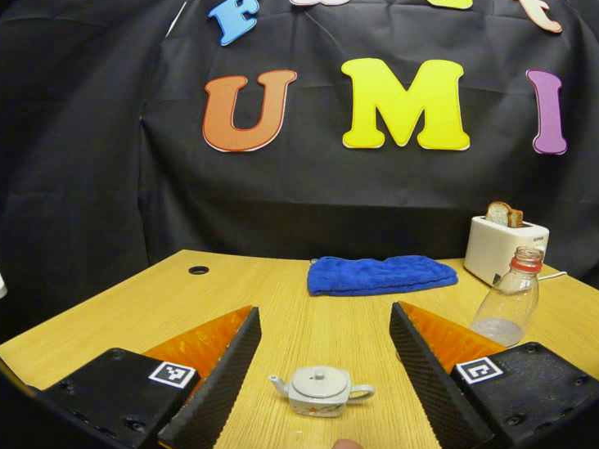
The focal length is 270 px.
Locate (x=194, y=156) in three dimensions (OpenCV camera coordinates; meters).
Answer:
(-0.334, -0.232, 0.748)

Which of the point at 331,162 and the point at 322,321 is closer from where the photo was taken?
the point at 322,321

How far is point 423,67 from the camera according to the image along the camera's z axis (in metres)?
0.546

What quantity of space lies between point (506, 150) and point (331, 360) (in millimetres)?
701

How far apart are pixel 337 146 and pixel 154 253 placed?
74.8cm

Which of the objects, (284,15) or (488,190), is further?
(284,15)

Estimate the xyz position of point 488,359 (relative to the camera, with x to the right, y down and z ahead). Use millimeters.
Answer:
(65, 58, 64)

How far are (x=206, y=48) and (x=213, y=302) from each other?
954 millimetres

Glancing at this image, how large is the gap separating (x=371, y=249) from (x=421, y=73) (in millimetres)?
584

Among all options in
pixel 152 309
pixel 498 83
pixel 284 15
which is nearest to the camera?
pixel 152 309

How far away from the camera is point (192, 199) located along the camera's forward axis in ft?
2.527

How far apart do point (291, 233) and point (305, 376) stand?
53.1cm

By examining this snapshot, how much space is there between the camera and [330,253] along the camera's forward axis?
71.0cm

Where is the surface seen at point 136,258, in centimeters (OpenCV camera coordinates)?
(-58.0, 15.1, 79.3)

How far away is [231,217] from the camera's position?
75.4 centimetres

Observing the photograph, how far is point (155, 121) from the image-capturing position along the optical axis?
75.2 centimetres

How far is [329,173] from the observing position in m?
0.660

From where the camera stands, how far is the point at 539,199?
1.707 feet

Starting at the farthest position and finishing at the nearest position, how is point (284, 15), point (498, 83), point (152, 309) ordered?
point (284, 15)
point (498, 83)
point (152, 309)

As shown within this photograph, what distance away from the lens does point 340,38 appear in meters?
0.600

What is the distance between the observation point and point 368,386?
21.6cm

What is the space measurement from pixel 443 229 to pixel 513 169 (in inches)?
11.29

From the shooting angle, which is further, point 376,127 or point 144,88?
point 144,88
